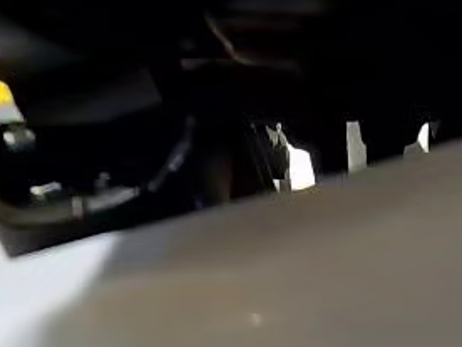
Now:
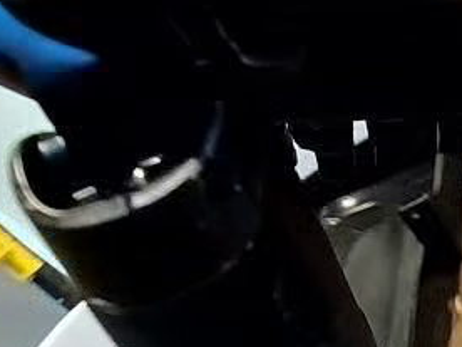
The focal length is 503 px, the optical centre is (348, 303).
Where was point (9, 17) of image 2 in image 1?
on the gripper
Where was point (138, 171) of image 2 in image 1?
moved
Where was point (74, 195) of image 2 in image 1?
on the gripper
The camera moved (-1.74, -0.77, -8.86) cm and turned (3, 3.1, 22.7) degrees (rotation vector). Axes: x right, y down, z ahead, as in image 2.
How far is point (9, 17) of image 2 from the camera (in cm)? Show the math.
In image 1: it moves with the camera, so can't triangulate
Depth by eye ≈ 5.1 cm
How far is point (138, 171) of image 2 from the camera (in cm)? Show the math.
In image 1: it moved, so can't triangulate
Depth by eye ≈ 5.8 cm
